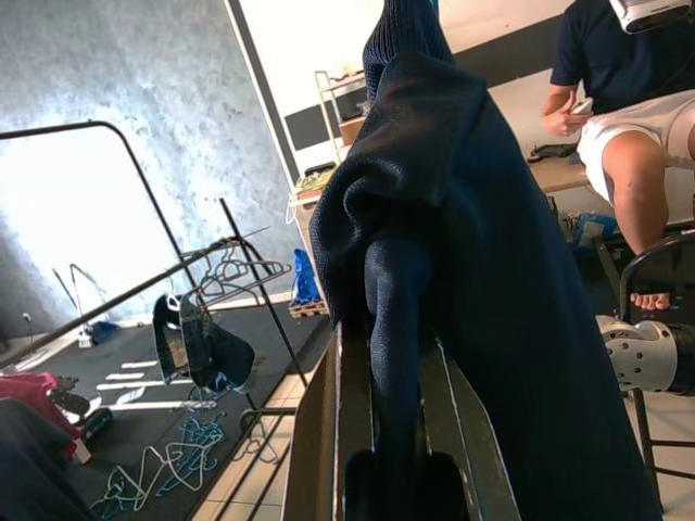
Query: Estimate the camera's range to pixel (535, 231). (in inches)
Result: around 4.2 in
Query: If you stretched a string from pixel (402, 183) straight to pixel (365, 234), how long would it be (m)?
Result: around 0.012 m
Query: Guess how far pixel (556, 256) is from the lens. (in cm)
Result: around 10.9 cm
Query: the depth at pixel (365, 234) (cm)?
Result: around 8.8 cm
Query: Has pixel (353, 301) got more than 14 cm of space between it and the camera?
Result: no
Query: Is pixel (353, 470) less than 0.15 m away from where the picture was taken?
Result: yes
